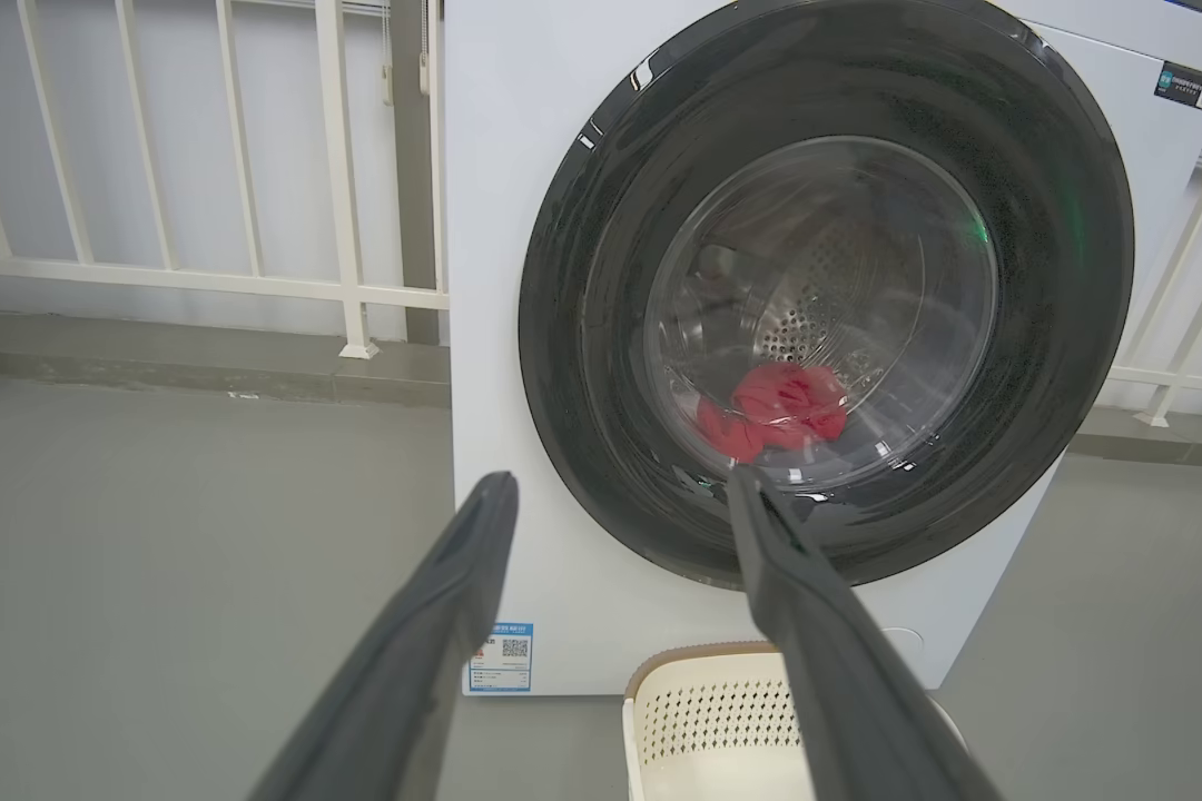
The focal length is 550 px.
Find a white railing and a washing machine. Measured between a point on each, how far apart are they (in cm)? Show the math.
White railing: pixel (345, 290), depth ~ 111.1 cm
Washing machine: pixel (810, 204), depth ~ 42.7 cm
Difference across the image ~ 73.0 cm
Depth difference = 111.1 - 42.7 = 68.4 cm
Total distance = sqrt(difference across the image**2 + depth difference**2) = sqrt(73.0**2 + 68.4**2) = 100.0 cm
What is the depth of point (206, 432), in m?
0.994
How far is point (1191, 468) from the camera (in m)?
1.331
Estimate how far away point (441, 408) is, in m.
1.084
